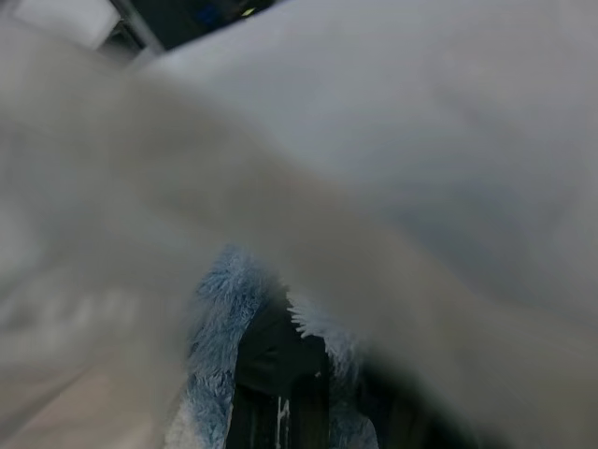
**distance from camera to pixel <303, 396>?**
~6.4 cm.

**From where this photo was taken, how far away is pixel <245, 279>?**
~9.9 cm.

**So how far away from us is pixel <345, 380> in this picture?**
~6.7 cm.

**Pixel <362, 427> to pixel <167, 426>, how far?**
~6.1 cm.

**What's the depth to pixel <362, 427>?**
~6.2 cm.

